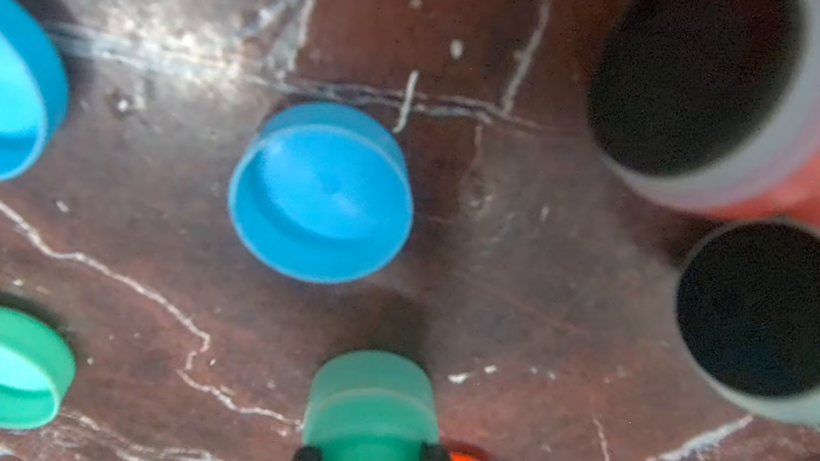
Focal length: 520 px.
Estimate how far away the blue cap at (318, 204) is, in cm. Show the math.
Actual size ≈ 2.7 cm
Endpoints: (271, 266), (380, 126)
Size in the image = √((380 − 271)² + (266 − 126)²) = 177 px
Depth = focal length × actual size ÷ size in the image = 520 × 2.7 ÷ 177 = 7.9 cm
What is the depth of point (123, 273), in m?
0.096
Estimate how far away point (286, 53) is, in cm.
7.2
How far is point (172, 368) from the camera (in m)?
0.110
